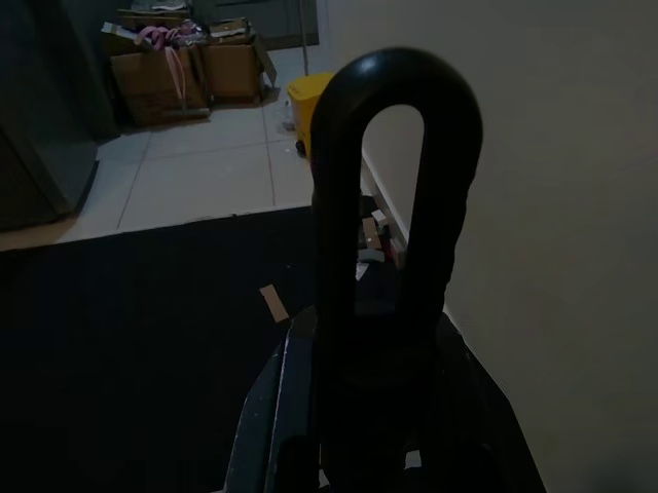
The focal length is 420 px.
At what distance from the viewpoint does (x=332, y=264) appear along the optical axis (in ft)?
0.227

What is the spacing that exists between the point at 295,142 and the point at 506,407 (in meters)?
1.737

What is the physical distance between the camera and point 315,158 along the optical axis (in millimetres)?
68

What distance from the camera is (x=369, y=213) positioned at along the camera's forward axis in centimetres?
130.1

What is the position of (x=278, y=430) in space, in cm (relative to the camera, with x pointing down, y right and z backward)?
(2.9, -0.8, -6.5)

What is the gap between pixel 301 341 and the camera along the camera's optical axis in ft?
0.267

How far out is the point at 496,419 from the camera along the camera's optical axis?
2.75 inches

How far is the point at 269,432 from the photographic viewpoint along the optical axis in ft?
0.215

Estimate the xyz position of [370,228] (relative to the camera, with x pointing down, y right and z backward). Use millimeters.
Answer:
(-42, 118, -1219)

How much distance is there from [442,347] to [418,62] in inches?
2.03

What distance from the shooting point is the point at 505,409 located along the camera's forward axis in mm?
72

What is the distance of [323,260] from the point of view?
71 millimetres

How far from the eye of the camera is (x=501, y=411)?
7.1 centimetres

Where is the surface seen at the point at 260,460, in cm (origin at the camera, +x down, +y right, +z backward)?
(3.3, -1.0, -6.2)
